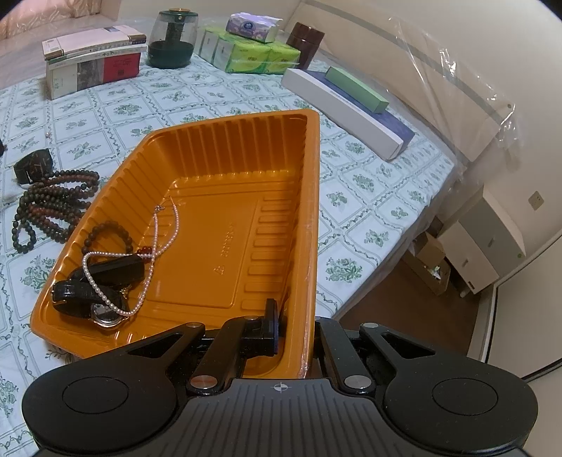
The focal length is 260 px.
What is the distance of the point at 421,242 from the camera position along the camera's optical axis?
119.2cm

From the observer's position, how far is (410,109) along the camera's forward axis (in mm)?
1229

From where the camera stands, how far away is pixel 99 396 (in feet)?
0.141

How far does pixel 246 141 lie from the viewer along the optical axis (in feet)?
0.894

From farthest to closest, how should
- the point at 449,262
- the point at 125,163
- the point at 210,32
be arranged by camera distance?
the point at 449,262 → the point at 210,32 → the point at 125,163

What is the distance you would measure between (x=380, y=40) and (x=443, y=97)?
0.514 meters

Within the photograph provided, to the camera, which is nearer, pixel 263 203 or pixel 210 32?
pixel 263 203

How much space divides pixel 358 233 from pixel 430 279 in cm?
103.4

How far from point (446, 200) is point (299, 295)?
5.204 ft

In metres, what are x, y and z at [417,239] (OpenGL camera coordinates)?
(0.698, 0.019, -1.215)

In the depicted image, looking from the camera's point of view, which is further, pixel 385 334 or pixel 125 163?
pixel 125 163

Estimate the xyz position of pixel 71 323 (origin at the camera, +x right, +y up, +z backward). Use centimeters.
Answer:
(-17.0, -6.5, -15.6)

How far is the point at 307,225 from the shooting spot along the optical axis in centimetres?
14.4

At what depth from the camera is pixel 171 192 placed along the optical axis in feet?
0.969

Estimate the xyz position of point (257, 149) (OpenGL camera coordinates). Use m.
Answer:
(-0.025, 0.103, -0.277)

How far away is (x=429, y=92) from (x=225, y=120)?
4.647 ft

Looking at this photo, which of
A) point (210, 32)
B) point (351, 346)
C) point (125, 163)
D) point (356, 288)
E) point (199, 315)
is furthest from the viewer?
point (210, 32)

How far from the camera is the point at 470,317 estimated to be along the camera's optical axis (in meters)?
1.183

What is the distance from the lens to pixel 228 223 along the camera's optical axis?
0.250m

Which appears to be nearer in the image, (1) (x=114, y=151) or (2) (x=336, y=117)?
(1) (x=114, y=151)

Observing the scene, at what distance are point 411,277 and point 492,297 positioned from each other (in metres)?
0.648

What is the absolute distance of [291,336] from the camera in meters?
0.098
